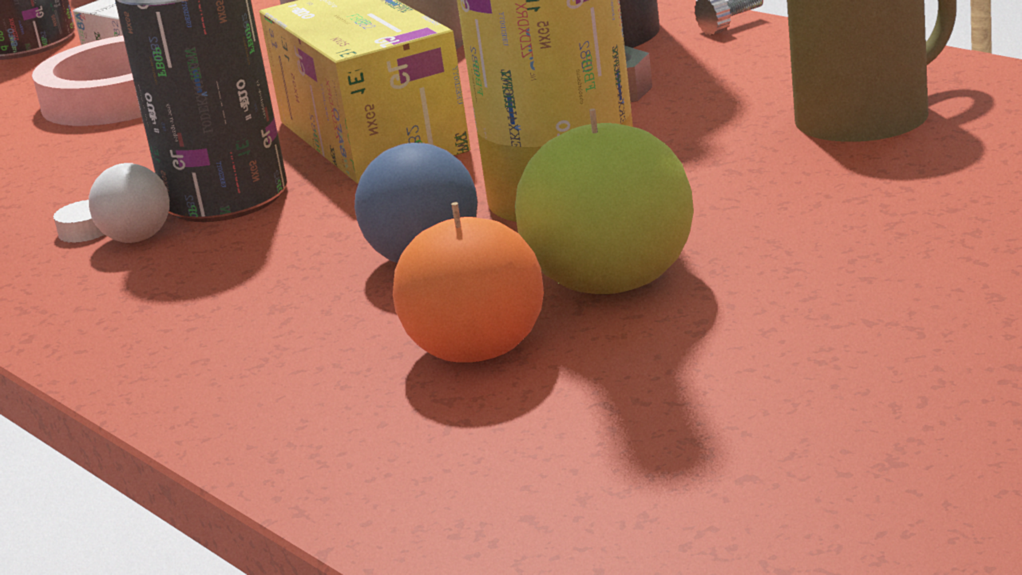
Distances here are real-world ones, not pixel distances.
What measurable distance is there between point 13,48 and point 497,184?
19.82 inches

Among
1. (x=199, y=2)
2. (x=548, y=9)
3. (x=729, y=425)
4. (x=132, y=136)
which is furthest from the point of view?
(x=132, y=136)

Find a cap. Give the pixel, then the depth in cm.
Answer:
(76, 223), 91.4 cm

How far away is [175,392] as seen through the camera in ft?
2.475

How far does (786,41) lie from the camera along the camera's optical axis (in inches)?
41.53

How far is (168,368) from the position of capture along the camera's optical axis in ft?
2.545

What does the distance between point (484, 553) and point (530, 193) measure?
19.5 cm

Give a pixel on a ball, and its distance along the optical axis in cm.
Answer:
(128, 203), 88.4 cm

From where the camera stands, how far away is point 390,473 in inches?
26.47

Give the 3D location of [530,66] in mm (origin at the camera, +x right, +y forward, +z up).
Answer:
(9, 827, 101)

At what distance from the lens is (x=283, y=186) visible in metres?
0.936

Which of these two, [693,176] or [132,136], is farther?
[132,136]

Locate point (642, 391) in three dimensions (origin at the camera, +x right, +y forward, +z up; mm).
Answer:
(51, 703, -41)

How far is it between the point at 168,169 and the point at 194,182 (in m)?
0.016

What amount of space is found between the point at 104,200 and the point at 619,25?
267 millimetres

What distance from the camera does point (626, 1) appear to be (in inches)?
42.08

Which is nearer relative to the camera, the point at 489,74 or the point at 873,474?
the point at 873,474

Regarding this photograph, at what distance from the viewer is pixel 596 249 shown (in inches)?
29.38

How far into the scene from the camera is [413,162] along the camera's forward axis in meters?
0.808
